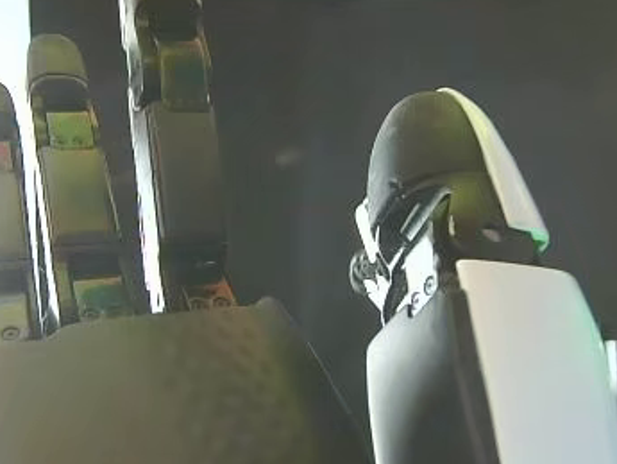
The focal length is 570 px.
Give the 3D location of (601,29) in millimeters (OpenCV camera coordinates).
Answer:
(308, -213, 647)

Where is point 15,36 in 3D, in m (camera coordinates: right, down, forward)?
(-0.221, -0.149, 0.405)

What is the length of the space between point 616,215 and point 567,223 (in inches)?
2.12

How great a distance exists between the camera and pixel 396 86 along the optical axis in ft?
2.204

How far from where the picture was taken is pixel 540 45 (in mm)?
653

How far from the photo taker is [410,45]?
658 millimetres

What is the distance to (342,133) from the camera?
690 mm

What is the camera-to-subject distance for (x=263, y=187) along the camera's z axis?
28.06 inches

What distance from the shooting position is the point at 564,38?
2.132 feet

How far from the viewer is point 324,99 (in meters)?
0.682

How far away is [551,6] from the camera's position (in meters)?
0.639

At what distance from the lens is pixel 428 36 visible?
65.5 centimetres

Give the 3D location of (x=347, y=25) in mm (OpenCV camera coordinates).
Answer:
(42, -230, 656)

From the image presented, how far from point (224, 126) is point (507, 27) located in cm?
33.1
